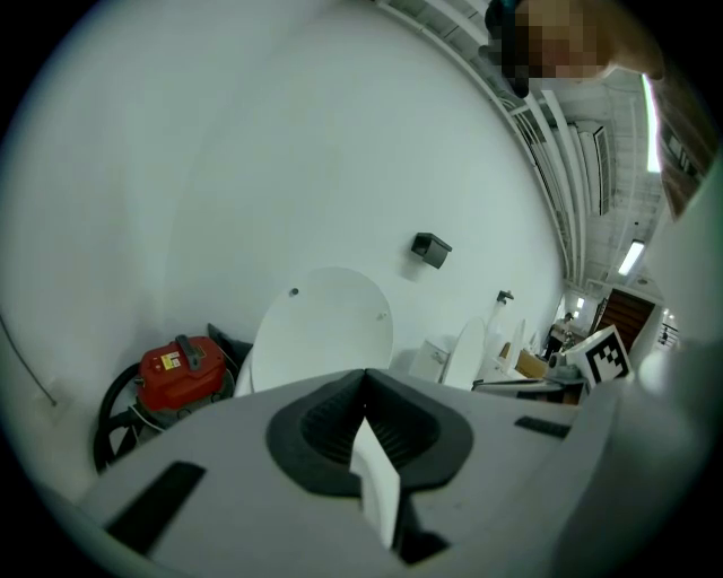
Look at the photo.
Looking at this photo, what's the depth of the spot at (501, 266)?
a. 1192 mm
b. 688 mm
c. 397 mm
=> a.
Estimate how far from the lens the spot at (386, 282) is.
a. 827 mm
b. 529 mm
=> a.
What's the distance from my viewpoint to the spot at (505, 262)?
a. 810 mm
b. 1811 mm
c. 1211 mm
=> c.
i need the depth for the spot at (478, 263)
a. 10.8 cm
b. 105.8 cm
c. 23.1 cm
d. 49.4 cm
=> b.
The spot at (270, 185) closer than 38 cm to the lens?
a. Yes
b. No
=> b.
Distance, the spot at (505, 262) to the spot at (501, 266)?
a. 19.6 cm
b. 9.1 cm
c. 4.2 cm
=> b.
